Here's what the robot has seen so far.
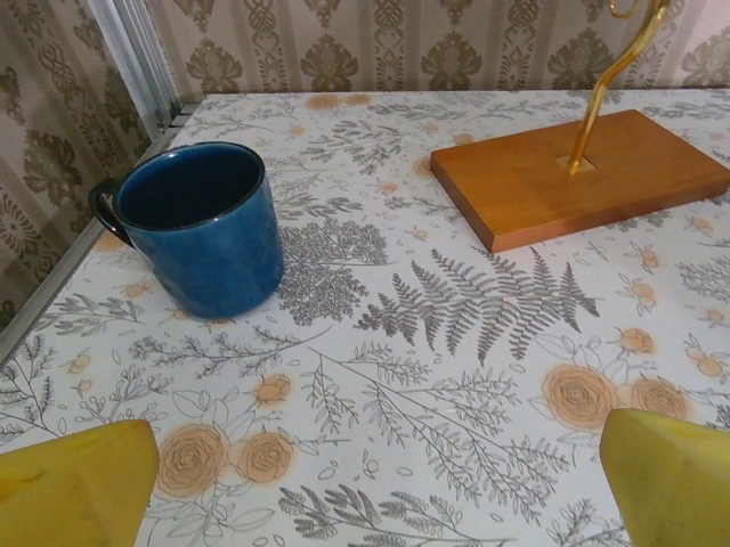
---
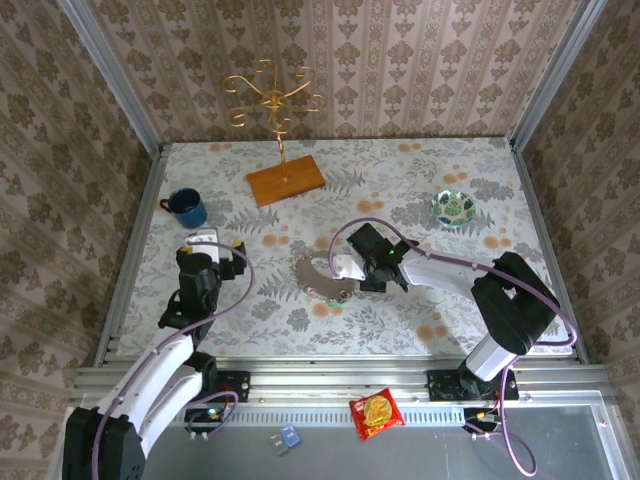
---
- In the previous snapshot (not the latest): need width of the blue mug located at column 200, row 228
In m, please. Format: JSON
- {"answer_m": 0.080}
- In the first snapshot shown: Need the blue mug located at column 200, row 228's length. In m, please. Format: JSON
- {"answer_m": 0.115}
